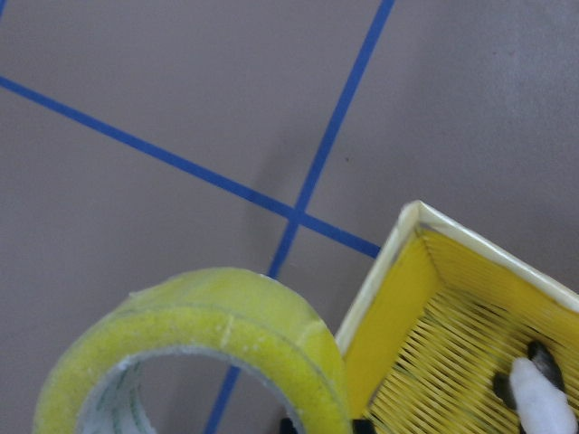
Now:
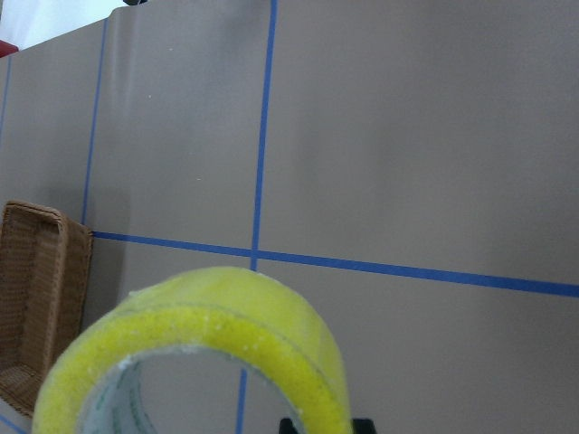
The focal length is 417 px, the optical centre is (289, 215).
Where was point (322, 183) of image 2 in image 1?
[82, 23]
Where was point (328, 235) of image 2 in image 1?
[71, 82]
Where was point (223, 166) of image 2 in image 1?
out of view
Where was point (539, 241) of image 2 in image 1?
[243, 140]
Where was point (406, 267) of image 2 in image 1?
[130, 134]
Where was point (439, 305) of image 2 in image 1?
[145, 177]
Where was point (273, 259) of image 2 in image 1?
[11, 93]
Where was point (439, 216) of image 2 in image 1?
[173, 91]
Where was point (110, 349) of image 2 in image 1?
moved
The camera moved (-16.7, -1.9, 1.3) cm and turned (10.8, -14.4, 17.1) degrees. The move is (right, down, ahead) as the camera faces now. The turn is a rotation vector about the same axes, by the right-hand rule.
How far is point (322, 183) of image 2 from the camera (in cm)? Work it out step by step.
In image 1: (82, 23)
Lens distortion: small
With the camera's turn undone = (82, 23) rotated by (-10.8, 14.4, -17.1) degrees = (177, 168)
Disparity in x = 177 − 322 = -145 px
Pixels from centre = 177 − 289 = -112 px
Depth = (focal length × move right − pixels from centre × move ahead) ÷ disparity = (417 × (-16.7) − (-112) × 1.3) ÷ (-145) = (-6963.9 − (-145.6)) ÷ (-145) = -6818.3 ÷ (-145) = 47.0 cm
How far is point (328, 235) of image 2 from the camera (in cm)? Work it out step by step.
In image 1: (71, 82)
Lens distortion: small
With the camera's turn undone = (71, 82) rotated by (-10.8, 14.4, -17.1) degrees = (180, 219)
Disparity in x = 180 − 328 = -148 px
Pixels from centre = 180 − 289 = -109 px
Depth = (focal length × move right − pixels from centre × move ahead) ÷ disparity = (417 × (-16.7) − (-109) × 1.3) ÷ (-148) = (-6963.9 − (-141.7)) ÷ (-148) = -6822.2 ÷ (-148) = 46.1 cm
